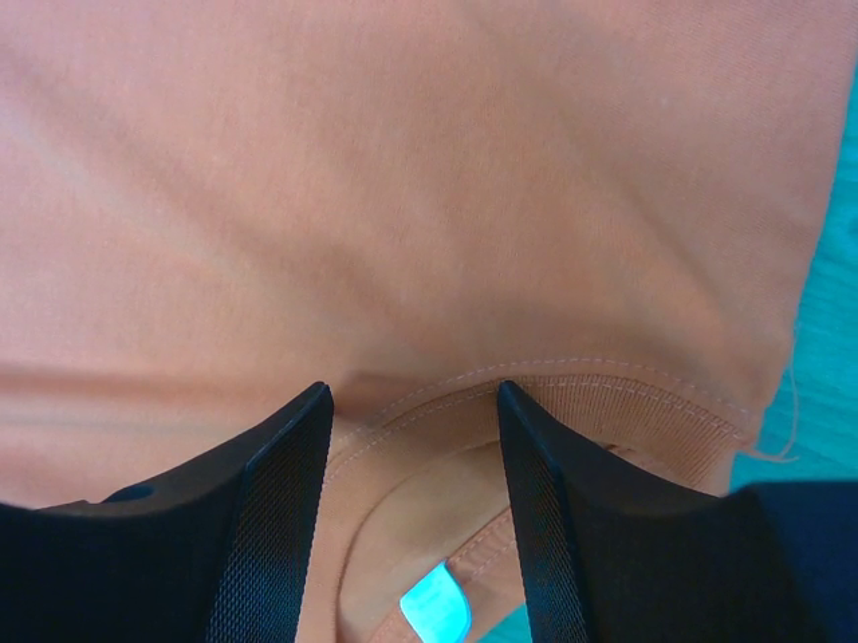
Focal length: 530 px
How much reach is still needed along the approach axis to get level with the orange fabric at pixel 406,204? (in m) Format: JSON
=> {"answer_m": 0.035}
